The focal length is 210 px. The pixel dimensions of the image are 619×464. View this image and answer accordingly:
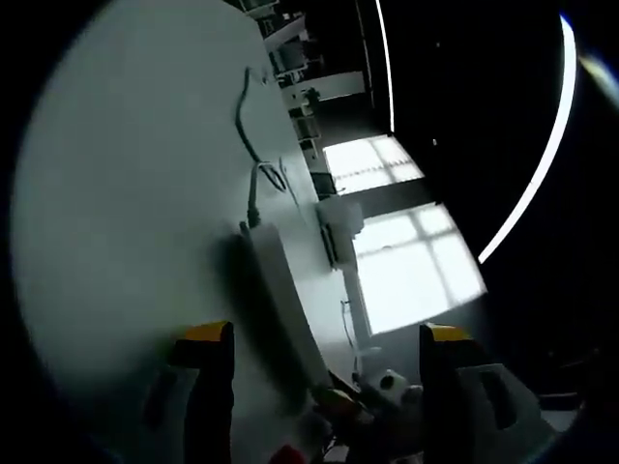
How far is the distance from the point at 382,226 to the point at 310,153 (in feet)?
5.692

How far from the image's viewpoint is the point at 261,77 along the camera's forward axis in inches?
16.86

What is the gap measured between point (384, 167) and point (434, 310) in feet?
9.208

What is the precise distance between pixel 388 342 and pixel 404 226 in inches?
68.85

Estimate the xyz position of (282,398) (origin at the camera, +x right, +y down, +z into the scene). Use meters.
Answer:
(-0.045, 0.187, 0.168)

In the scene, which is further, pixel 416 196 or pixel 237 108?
pixel 416 196

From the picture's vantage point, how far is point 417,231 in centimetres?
291.8

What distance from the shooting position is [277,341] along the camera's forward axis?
214 millimetres

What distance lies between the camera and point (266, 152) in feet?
1.204

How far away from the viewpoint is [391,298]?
2505 millimetres

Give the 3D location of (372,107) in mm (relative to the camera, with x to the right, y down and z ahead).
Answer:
(1450, -3578, 4971)

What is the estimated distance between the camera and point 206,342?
0.244 ft

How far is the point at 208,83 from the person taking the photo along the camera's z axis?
16.3cm

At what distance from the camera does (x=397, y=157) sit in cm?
391.2

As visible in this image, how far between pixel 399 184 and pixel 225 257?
3714 millimetres

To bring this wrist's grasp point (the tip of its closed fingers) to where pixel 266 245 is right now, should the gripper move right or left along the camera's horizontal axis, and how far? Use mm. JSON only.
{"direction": "left", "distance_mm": 45}

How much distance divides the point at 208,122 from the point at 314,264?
521 mm

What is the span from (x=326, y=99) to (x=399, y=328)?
18.621 feet

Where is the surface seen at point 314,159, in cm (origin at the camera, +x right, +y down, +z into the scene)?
(-13.9, -128.6, 349.8)

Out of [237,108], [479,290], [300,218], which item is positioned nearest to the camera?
[237,108]

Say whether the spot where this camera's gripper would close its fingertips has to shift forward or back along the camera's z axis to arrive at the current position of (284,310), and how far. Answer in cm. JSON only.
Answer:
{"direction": "forward", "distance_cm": 4.7}

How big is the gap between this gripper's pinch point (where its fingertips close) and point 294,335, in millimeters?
75

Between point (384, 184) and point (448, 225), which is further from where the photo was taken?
point (384, 184)

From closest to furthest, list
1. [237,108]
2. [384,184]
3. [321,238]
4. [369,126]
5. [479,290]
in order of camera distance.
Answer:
[237,108]
[321,238]
[479,290]
[384,184]
[369,126]

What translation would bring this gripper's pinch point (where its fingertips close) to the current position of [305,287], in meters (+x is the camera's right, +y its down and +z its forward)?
(-0.035, 0.071, 0.306)

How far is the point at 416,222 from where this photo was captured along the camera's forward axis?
300.4 cm
